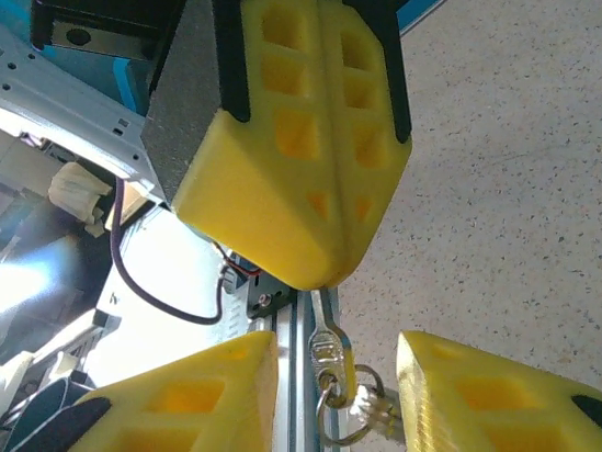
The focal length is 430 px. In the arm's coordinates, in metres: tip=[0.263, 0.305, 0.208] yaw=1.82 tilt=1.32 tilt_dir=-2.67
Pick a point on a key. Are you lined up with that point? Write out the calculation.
Key: at (331, 340)
Where the gripper would land if lowered vertically: (339, 353)
Error right in the image ≈ -0.001 m
Error up in the image ≈ 0.003 m
Image right, in the arm's axes = (cos(yaw), sin(yaw)) = (cos(1.82), sin(1.82)) = (-0.247, 0.969)
Image up, in the arm's axes = (-sin(yaw), cos(yaw)) = (-0.969, -0.247)
Move = error right · image right + error up · image up = -0.001 · (-0.247, 0.969) + 0.003 · (-0.969, -0.247) = (-0.003, -0.002) m
New position = tip + move = (0.263, 0.305) + (-0.003, -0.002) = (0.260, 0.303) m
Distance to move = √((-0.003)² + (-0.002)²) = 0.004 m
Lined up (within 0.02 m)? 0.004 < 0.02, so yes
